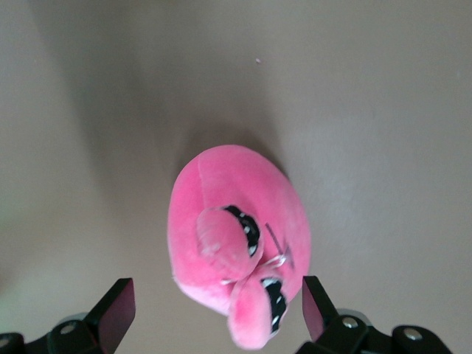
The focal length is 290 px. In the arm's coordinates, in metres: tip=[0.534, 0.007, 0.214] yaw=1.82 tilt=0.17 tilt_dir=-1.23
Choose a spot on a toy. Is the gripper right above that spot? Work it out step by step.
Toy: pixel (240, 239)
Spot straight below the gripper: (226, 266)
Error right in the picture ≈ 0.008 m
Error up in the picture ≈ 0.014 m
Picture right, in the arm's axes = (cos(yaw), sin(yaw)) = (cos(1.82), sin(1.82)) = (-0.247, 0.969)
Picture up, in the arm's axes = (-sin(yaw), cos(yaw)) = (-0.969, -0.247)
Move = error right × picture right + error up × picture up = 0.008 × (-0.247, 0.969) + 0.014 × (-0.969, -0.247) = (-0.016, 0.004) m
New position = tip + move = (0.534, 0.007) + (-0.016, 0.004) = (0.518, 0.011) m
Distance to move = √((-0.016)² + 0.004²) = 0.016 m
Lined up (within 0.02 m)? 0.016 < 0.02, so yes
